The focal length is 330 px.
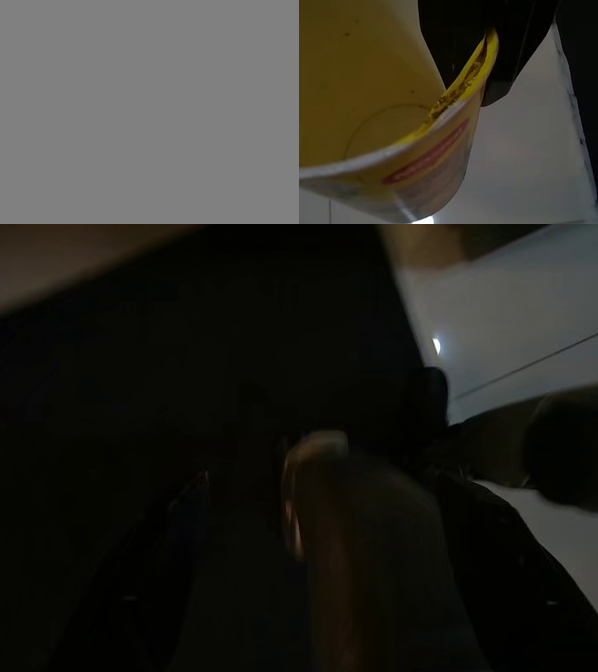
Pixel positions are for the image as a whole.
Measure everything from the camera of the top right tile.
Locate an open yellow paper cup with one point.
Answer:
[303, 87]

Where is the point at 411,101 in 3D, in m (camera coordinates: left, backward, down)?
(0.016, -0.146, -0.004)

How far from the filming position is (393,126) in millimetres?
142

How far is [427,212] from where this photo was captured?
106 mm

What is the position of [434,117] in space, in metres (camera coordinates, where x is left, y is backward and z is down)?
(0.002, -0.057, 0.001)

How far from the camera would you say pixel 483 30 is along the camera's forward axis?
0.070 meters

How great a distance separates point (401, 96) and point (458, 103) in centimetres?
8.9

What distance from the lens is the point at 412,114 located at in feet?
0.475

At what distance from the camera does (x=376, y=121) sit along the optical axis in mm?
142

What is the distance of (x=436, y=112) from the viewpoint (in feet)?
0.189

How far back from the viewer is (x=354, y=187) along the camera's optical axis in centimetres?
6.3

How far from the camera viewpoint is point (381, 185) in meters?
0.065
